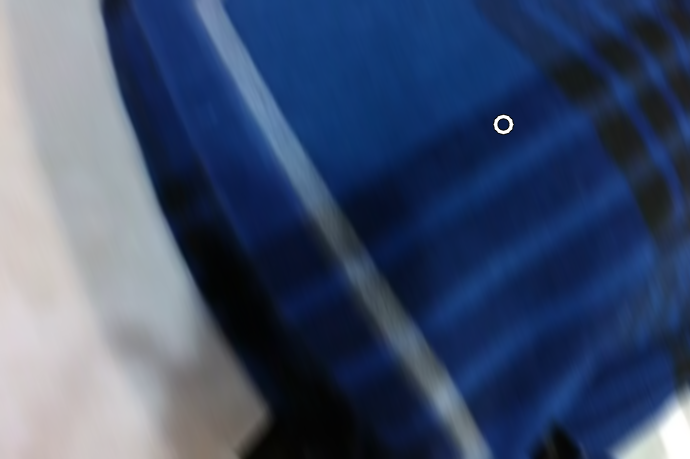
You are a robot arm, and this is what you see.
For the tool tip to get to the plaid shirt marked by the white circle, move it 2.1 cm right, 4.9 cm up and 4.7 cm forward.
